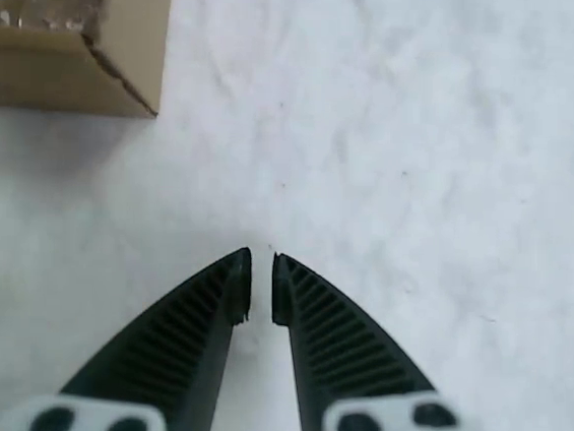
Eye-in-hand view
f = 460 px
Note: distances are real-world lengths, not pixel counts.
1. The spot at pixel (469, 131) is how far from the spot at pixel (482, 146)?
7 mm.
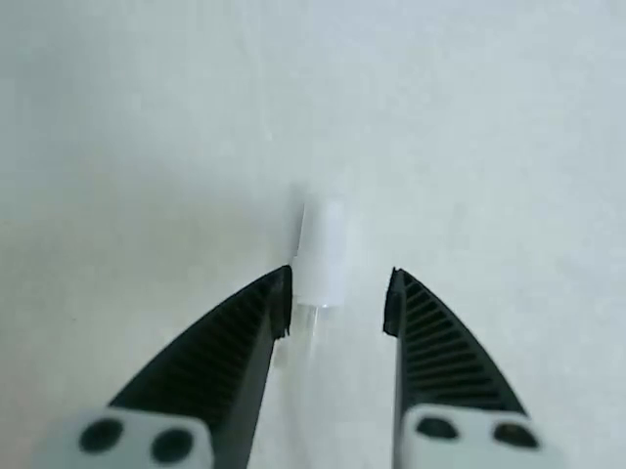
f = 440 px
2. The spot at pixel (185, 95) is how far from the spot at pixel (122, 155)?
42 mm.
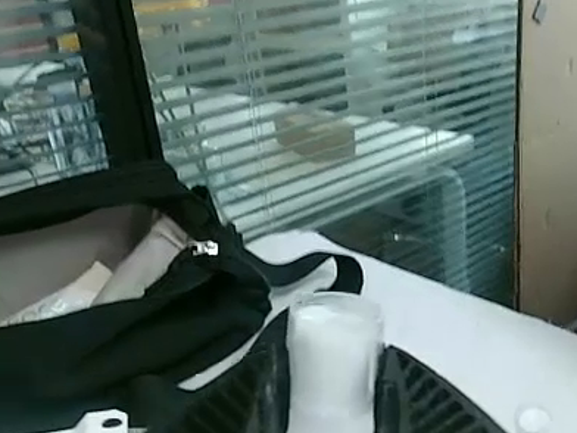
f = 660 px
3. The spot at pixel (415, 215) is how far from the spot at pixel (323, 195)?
240 mm.
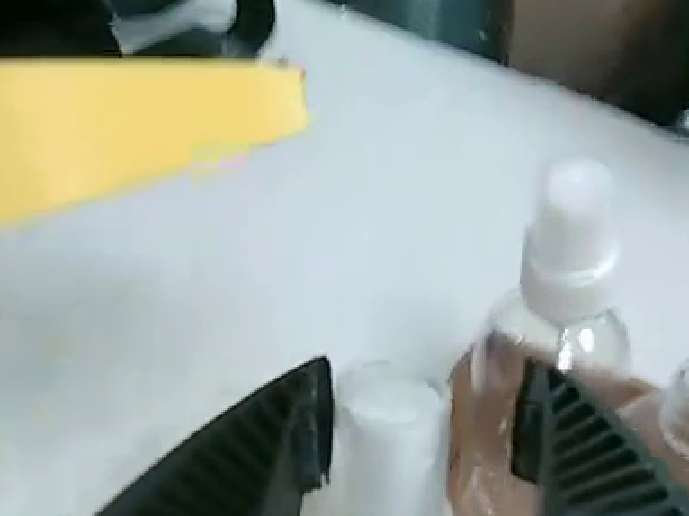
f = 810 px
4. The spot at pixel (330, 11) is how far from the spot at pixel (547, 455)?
690 mm.
